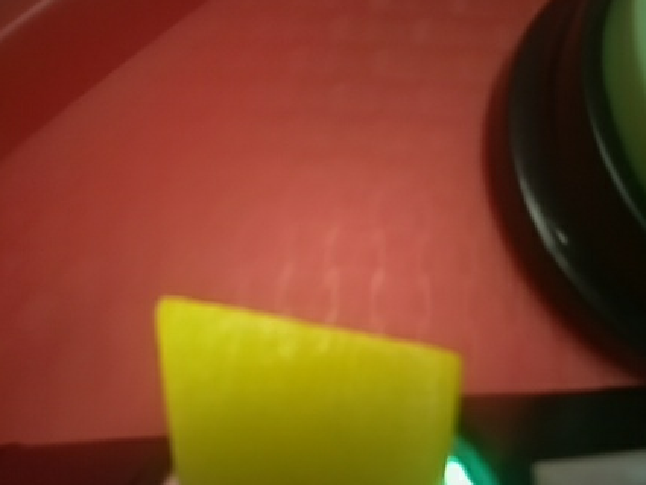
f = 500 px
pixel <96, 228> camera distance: 0.09 meters
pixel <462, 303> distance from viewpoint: 0.09 meters
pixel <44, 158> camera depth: 0.09 meters
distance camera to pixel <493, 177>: 0.10 meters
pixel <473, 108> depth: 0.10 meters
